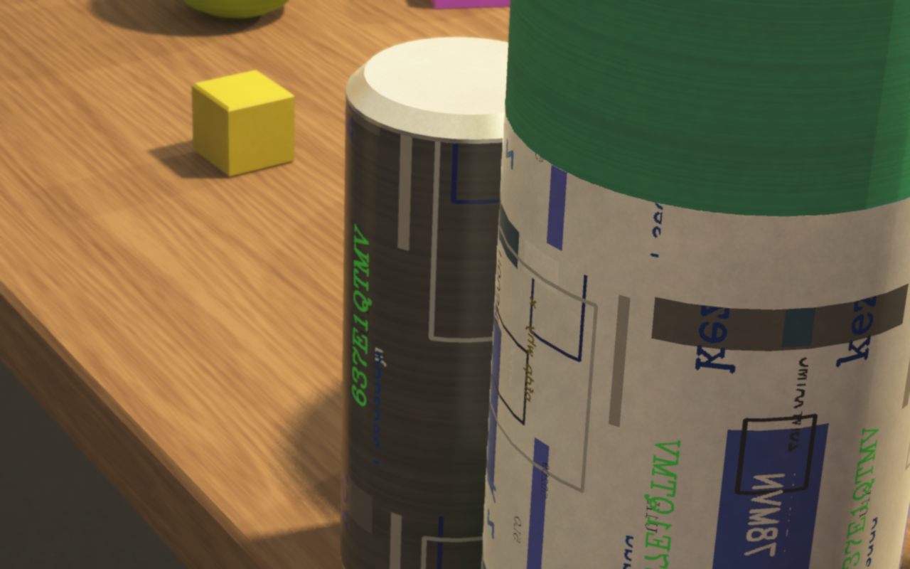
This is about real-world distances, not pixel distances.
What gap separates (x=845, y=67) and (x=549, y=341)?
7.9 cm

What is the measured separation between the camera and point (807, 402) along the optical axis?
391mm

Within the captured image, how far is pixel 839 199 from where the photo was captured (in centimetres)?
37.2

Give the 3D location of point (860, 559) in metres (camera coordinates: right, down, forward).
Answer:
(0.079, 0.054, 0.418)

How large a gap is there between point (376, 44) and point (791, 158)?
0.501 metres

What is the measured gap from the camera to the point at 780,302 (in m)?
0.380

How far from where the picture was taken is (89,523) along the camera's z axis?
173.6cm

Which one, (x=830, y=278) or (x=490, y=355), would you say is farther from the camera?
(x=490, y=355)

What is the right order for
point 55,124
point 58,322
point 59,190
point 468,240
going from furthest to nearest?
point 55,124 > point 59,190 > point 58,322 > point 468,240

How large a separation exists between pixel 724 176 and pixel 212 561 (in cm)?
24.6

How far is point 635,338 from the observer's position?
38.8 cm

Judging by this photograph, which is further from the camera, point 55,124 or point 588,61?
point 55,124

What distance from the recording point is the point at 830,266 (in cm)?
37.8

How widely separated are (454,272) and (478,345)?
0.020 meters

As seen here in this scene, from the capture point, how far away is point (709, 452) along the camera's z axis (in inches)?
15.53

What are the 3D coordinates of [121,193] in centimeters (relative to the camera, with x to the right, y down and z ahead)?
(-11.3, -3.1, 72.6)

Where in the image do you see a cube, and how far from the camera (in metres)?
(243, 123), 0.733 metres

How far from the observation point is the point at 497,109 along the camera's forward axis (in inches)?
18.16
